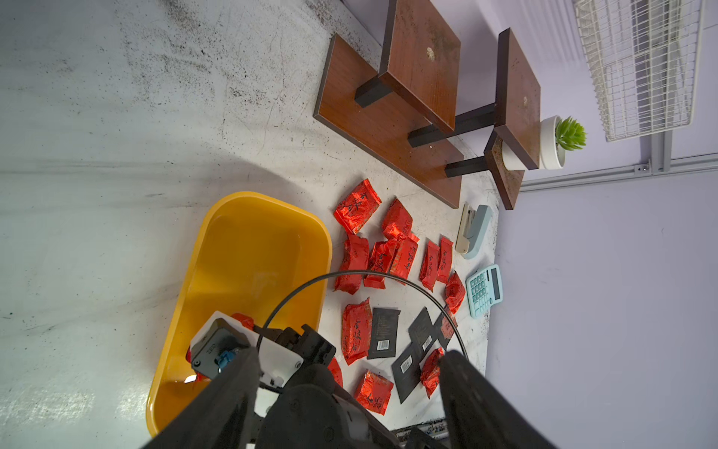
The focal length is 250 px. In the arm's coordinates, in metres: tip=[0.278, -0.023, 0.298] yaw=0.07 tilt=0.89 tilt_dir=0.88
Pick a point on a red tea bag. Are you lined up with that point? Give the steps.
Red tea bag: at (357, 312)
Where the gripper would land if it went straight down: (203, 290)
Error right in the image ≈ 0.234 m
Error up in the image ≈ -0.052 m
Image right, in the arm's axes = (cos(yaw), sin(yaw)) = (cos(0.07), sin(0.07)) = (0.998, 0.070)
Image up, in the arm's axes = (-sin(yaw), cos(yaw)) = (-0.070, 0.998)
Move = error right × image right + error up × image up = 0.234 × (0.998, 0.070) + (-0.052) × (-0.070, 0.998) = (0.237, -0.036) m
New position = tip + move = (0.278, -0.023) + (0.237, -0.036) = (0.515, -0.059) m
Distance to move = √(0.237² + (-0.036)²) = 0.240 m
Lined up (within 0.02 m)? 0.240 ≥ 0.02, so no
